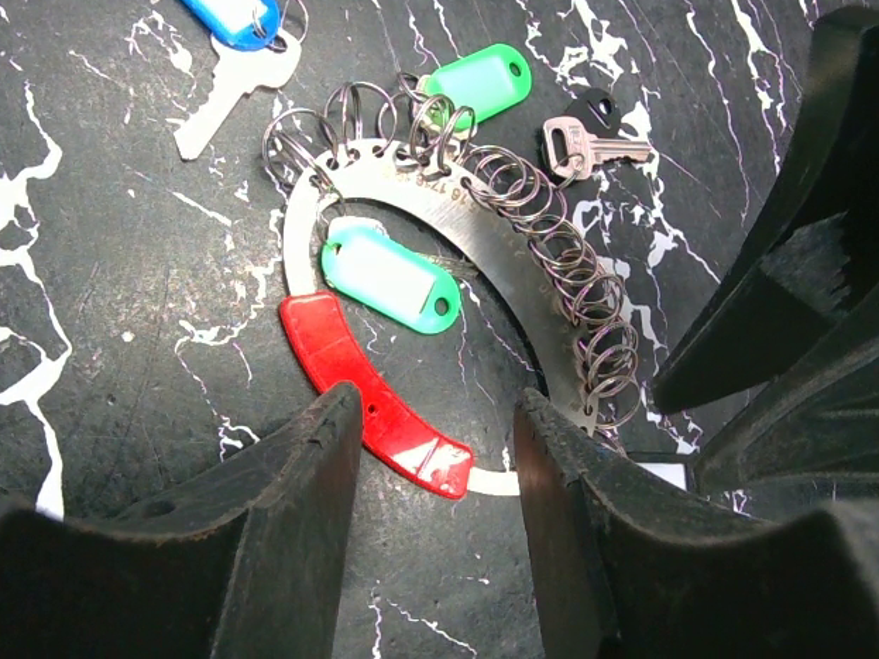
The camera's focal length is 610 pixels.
In the camera view, which horizontal direction from the gripper is the green tag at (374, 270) in? Answer in JSON.
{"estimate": "left"}
Please indicate whether the blue-headed key is to the left or right of the robot's gripper in the image. Answer in JSON.
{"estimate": "left"}
After the gripper moves 3.2 cm in its pointing direction, are the fingertips short of the point level with the green tag? Answer in JSON.
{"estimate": true}
